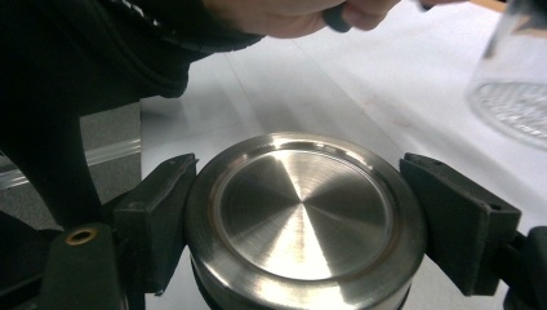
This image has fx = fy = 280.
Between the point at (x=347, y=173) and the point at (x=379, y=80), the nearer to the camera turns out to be the point at (x=347, y=173).
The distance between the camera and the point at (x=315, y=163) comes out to 9.0 cm.
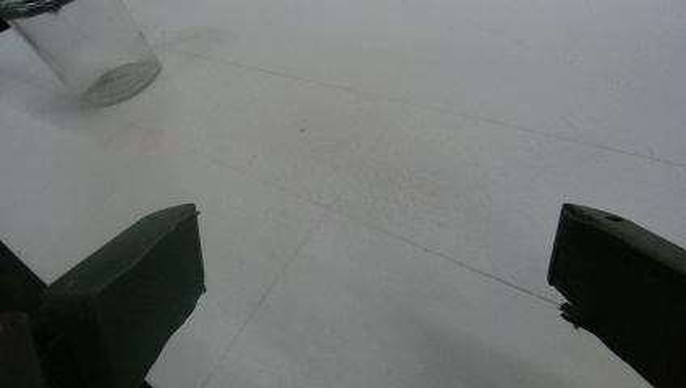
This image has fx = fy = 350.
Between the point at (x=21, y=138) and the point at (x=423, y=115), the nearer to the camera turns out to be the point at (x=423, y=115).
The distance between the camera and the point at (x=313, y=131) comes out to 22.9 cm.
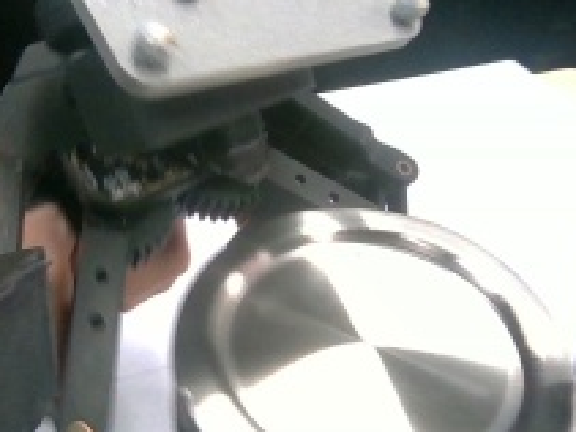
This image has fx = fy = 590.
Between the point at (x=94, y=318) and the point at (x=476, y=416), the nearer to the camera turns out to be the point at (x=476, y=416).
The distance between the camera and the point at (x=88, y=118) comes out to 10.5 cm.
